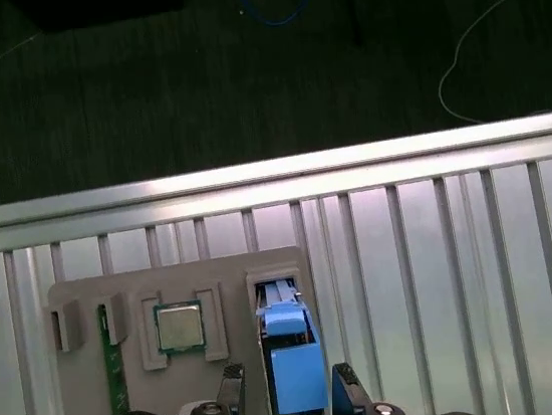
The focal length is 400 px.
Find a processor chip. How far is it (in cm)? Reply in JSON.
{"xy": [180, 328], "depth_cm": 29.8}
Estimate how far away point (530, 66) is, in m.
1.178
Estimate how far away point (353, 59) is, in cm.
116.6
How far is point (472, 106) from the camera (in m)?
1.166
